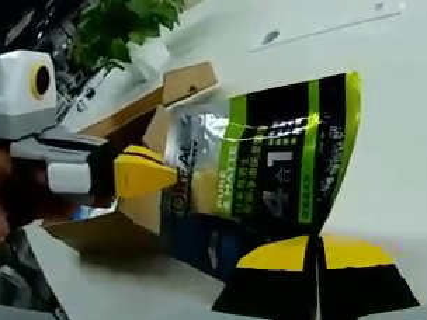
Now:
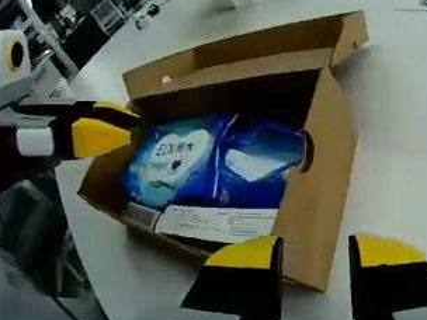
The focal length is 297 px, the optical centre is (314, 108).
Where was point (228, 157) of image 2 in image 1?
hidden
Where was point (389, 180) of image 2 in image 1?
hidden
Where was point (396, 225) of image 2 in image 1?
hidden
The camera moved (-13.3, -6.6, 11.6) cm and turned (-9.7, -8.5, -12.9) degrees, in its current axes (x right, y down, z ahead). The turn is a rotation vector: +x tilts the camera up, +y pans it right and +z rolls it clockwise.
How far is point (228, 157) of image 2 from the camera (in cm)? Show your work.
Same point in image 1: hidden, so can't triangulate
Depth by eye ≈ 26.1 cm
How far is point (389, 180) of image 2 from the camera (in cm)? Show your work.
Same point in image 1: hidden, so can't triangulate
Depth by eye ≈ 24.2 cm
